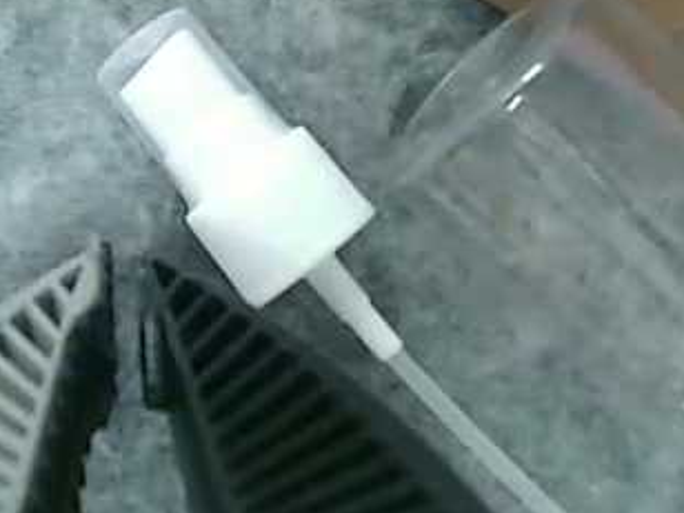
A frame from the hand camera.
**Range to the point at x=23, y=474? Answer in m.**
0.092 metres

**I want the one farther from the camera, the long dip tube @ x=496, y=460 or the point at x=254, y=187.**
the long dip tube @ x=496, y=460

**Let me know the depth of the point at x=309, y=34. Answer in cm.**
15.4 centimetres

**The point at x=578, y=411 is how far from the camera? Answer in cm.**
16.1 centimetres

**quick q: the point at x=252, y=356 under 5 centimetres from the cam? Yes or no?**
no

